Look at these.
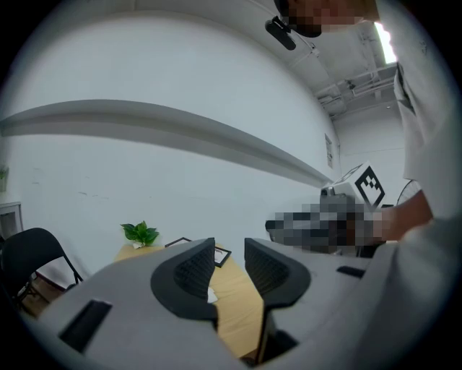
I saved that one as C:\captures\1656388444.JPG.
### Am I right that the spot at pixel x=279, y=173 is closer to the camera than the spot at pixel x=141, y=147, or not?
No

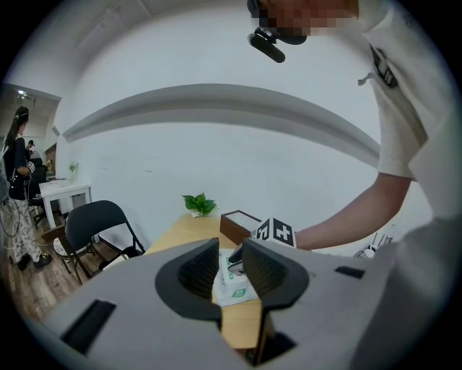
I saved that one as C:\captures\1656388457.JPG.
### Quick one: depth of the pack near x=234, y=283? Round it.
The distance from the camera to the pack near x=234, y=283 is 23 cm.

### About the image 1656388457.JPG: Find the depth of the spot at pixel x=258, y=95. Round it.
The scene depth at the spot at pixel x=258, y=95 is 51 cm.

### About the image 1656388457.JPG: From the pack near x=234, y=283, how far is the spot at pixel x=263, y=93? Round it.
The spot at pixel x=263, y=93 lies at a distance from the pack near x=234, y=283 of about 82 cm.

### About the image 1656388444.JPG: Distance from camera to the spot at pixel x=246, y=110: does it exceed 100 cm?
No

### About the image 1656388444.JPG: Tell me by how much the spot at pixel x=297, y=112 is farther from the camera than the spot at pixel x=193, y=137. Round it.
From the viewpoint, the spot at pixel x=297, y=112 is farther than the spot at pixel x=193, y=137 by approximately 36 cm.

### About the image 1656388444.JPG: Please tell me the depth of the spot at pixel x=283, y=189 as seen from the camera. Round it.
The spot at pixel x=283, y=189 has a depth from the camera of 106 cm.

